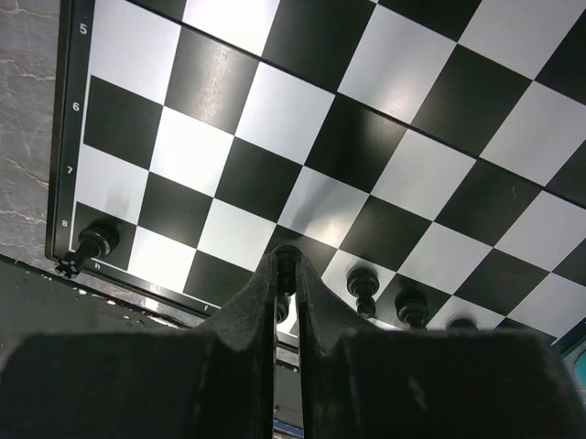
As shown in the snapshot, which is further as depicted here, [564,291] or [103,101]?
[564,291]

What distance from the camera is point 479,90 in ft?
0.43

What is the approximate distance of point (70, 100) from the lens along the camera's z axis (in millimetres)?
150

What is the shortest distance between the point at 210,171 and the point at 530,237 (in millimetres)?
145

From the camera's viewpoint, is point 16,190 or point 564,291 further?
point 16,190

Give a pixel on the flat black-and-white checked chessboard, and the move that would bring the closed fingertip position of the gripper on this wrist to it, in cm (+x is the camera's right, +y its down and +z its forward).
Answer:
[275,110], offset (-0.4, -6.2, -0.6)

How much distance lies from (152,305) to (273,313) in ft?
0.51

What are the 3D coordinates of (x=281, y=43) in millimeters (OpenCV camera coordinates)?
(-4, -65, 131)

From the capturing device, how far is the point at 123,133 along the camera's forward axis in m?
0.15

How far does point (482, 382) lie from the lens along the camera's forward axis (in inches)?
1.23

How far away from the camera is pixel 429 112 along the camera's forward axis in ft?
0.45

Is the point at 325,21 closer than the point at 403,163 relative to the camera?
Yes

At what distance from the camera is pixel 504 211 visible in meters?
0.15

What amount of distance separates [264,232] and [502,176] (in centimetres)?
10.5

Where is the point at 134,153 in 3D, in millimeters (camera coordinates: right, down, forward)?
(-70, -30, 158)

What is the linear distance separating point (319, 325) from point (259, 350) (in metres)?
0.02

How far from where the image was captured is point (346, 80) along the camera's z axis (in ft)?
0.44

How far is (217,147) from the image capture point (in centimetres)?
15.3
